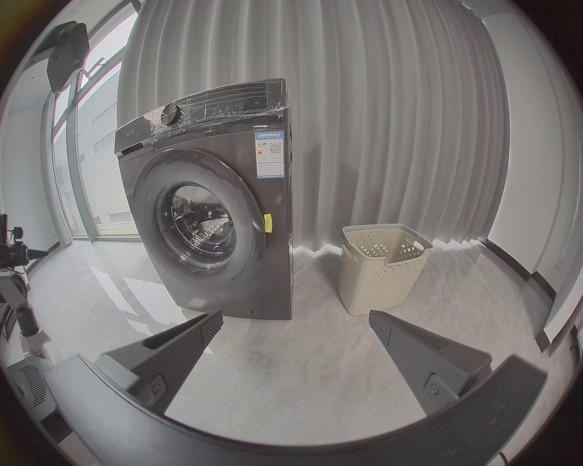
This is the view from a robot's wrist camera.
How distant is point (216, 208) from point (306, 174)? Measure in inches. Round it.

Roughly 24 in.

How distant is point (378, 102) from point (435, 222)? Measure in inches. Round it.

Roughly 40 in.

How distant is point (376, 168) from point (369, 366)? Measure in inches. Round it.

Roughly 41 in.

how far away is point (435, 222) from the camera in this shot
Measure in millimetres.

1024 mm.

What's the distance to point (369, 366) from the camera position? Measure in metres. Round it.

Looks like 0.44 m.

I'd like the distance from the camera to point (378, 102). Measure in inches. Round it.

That's 27 in.

